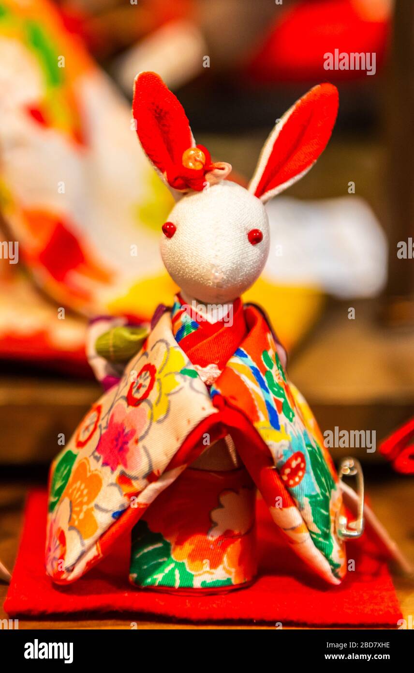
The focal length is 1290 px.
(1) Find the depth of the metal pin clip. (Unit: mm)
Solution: 309 millimeters
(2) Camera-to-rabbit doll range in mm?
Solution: 292 millimeters
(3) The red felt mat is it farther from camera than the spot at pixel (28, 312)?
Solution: no
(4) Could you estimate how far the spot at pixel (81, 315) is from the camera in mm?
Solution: 404 millimeters
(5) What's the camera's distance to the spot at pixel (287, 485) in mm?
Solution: 295 millimeters
